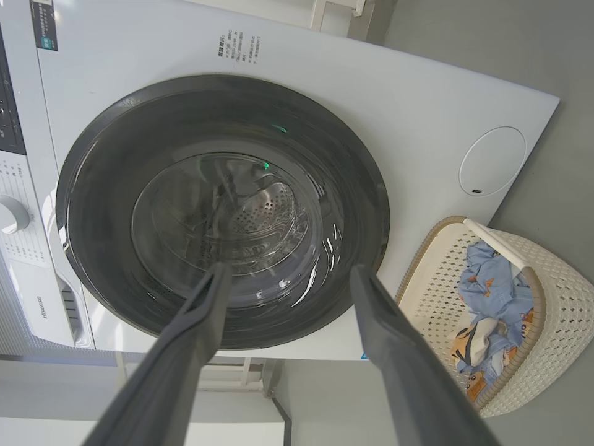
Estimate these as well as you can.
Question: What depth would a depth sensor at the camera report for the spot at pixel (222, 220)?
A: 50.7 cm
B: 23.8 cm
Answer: A

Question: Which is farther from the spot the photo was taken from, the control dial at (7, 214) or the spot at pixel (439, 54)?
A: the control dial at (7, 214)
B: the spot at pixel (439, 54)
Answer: B

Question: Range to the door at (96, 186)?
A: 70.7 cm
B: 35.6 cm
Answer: B

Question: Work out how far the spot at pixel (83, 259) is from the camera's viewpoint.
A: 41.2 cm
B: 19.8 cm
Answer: A

